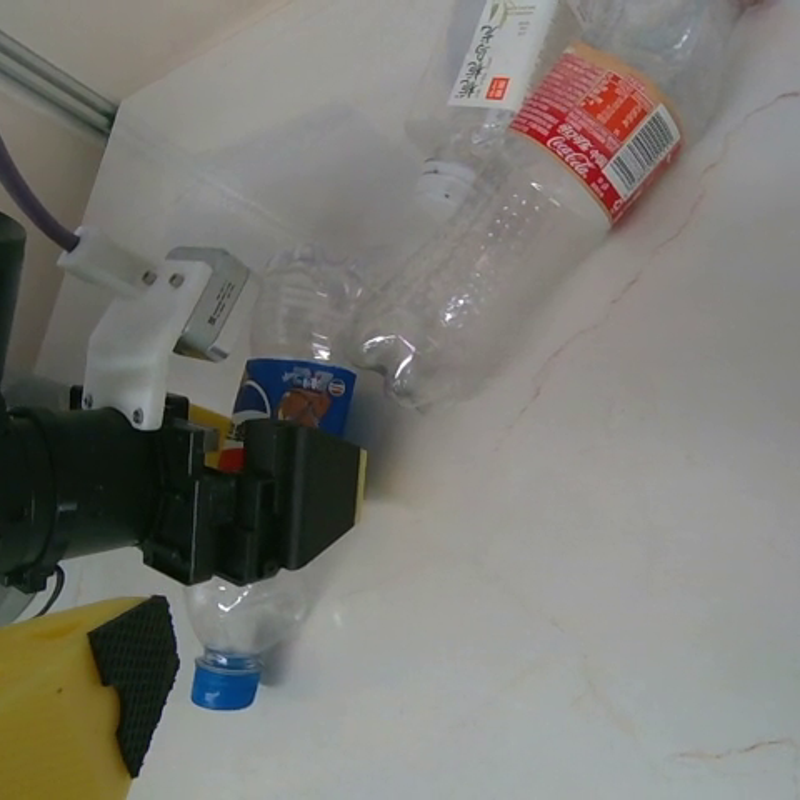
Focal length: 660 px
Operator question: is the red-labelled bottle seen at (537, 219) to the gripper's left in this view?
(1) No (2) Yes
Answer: 1
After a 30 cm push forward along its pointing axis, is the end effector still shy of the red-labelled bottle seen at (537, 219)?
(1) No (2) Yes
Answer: 1
